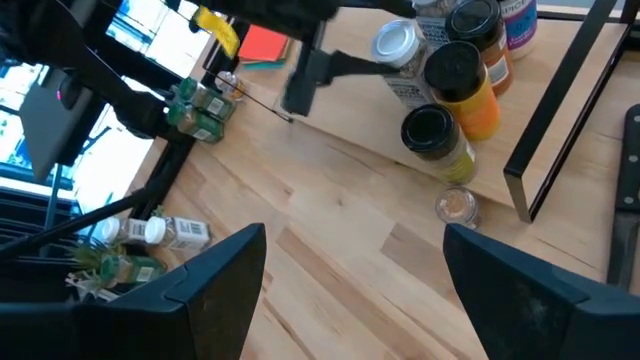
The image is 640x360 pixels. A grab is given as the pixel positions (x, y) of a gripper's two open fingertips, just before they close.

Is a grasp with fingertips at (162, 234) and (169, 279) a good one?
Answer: No

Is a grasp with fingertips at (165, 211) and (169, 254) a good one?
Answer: Yes

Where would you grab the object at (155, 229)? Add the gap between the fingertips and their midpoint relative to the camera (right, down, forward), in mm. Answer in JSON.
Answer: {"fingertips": [[162, 252], [172, 211]], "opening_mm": 72, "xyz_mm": [-276, 89, 561]}

